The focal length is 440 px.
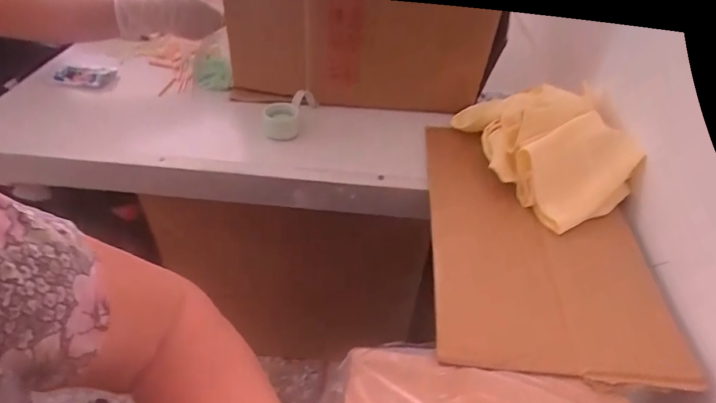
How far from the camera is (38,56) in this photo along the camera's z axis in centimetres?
84.8

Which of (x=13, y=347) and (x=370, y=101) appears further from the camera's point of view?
(x=370, y=101)

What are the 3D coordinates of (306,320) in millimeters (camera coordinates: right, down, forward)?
(-87, 199, 736)

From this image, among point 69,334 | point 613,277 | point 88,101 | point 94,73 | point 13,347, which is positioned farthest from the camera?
point 88,101

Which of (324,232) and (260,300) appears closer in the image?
(324,232)

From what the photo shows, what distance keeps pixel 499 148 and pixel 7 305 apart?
1.591 feet

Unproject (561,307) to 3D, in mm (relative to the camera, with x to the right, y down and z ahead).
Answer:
(215, 112, 463)

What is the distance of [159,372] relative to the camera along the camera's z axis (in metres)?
0.252

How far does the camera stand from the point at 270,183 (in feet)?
1.821

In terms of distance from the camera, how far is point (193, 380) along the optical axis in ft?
0.815

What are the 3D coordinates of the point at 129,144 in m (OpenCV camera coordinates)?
(-0.412, -0.103, 0.794)

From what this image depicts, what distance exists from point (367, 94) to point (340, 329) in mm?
403

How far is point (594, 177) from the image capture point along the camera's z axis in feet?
1.650

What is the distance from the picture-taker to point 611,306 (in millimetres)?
464

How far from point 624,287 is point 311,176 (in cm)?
37.5

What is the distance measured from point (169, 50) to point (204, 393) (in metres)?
0.640

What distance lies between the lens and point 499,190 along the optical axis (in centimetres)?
53.7

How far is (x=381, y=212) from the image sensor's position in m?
0.565

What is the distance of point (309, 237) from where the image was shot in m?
0.619

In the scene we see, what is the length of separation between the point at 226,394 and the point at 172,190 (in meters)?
0.385

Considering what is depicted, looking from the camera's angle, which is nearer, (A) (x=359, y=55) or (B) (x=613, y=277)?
(B) (x=613, y=277)

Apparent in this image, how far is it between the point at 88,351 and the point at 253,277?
0.455 metres

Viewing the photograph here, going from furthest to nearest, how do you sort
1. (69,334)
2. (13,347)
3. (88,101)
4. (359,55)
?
(88,101) → (359,55) → (69,334) → (13,347)
